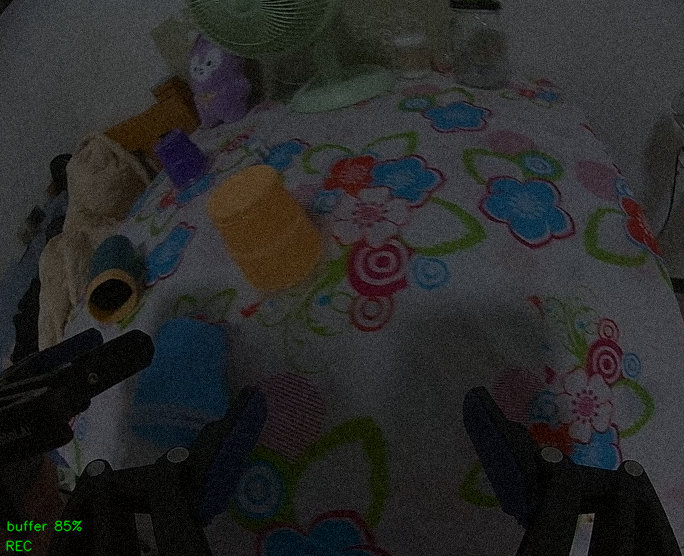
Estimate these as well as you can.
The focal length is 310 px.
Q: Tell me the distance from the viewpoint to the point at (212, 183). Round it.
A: 39 cm
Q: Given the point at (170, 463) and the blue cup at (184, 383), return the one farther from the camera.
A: the blue cup at (184, 383)
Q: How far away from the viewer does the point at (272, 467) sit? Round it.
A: 16 cm
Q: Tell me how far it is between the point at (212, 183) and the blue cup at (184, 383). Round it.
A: 31 cm
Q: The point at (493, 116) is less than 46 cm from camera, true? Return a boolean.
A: true
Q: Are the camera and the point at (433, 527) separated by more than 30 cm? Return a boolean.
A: false
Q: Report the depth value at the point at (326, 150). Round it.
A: 34 cm
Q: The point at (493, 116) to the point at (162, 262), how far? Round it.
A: 42 cm
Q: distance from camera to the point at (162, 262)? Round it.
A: 32 cm
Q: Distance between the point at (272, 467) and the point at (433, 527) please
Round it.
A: 10 cm
